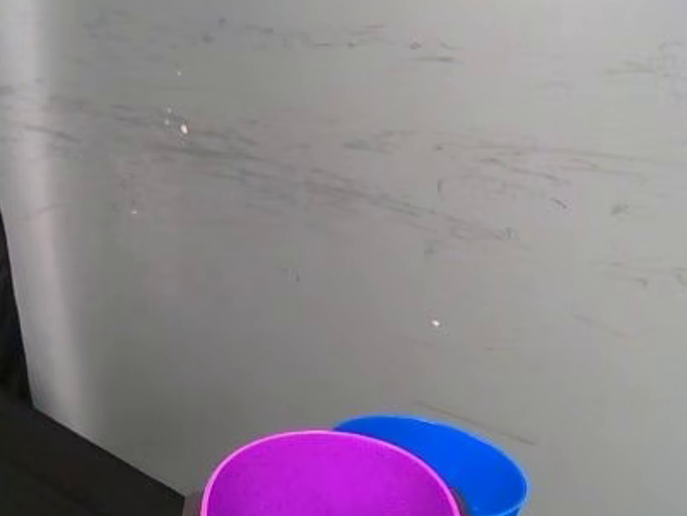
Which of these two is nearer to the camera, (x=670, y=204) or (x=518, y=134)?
(x=670, y=204)

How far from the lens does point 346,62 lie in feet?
2.037

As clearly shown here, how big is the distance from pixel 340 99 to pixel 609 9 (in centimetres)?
23.0

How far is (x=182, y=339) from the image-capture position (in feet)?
2.727

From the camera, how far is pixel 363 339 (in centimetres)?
69.0

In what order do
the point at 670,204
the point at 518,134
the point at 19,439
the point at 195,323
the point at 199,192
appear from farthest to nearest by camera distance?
the point at 195,323 → the point at 199,192 → the point at 518,134 → the point at 670,204 → the point at 19,439

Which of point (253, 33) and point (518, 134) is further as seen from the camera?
point (253, 33)

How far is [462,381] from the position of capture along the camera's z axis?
0.645m

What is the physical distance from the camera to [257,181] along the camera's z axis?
2.317 feet

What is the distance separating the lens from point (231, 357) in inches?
31.26

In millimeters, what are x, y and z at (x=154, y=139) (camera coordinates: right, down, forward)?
(-218, -137, 765)

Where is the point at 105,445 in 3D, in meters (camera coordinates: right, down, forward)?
(-0.368, 0.290, 0.995)

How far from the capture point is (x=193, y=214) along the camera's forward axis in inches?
30.08

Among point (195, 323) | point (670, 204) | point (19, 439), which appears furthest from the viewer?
point (195, 323)

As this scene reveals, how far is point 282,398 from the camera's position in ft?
2.523

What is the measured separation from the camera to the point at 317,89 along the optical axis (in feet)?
2.110

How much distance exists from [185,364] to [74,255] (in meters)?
0.227

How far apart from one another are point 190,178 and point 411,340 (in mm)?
306

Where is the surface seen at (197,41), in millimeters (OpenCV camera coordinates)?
(-152, -224, 699)

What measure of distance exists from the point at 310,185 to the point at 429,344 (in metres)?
0.194

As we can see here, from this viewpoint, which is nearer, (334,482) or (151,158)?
(334,482)

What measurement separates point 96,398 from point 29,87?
451mm

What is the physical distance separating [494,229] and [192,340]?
41.2 centimetres
